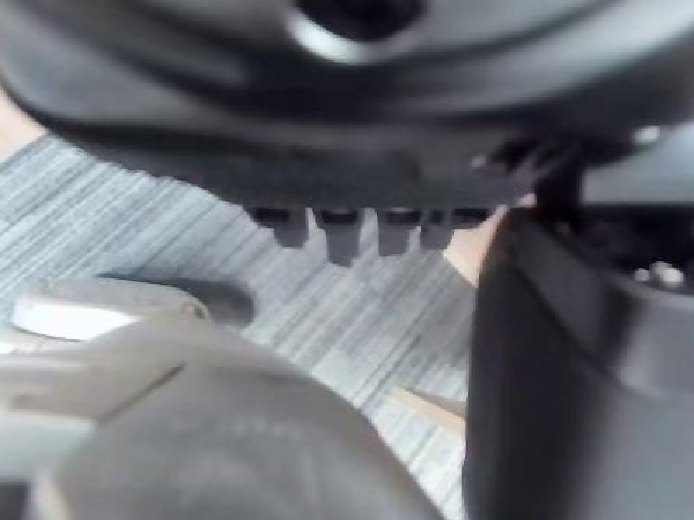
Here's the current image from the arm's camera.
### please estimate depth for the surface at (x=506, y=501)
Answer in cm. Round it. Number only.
6

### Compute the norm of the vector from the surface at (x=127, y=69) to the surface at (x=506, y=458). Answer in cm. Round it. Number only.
7

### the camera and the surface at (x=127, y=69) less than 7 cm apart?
yes

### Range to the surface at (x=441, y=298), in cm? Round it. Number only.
60

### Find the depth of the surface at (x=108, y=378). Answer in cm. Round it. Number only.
10

